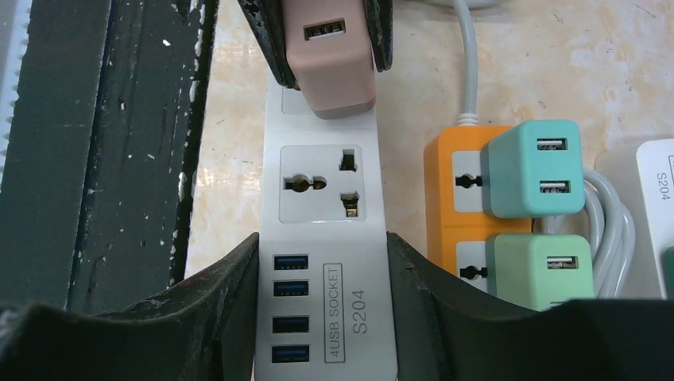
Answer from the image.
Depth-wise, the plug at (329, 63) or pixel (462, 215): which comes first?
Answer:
plug at (329, 63)
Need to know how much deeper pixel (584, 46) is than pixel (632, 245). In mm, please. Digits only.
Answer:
44
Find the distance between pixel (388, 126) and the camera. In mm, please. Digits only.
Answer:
222
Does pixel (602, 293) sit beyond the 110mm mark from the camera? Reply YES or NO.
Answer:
YES
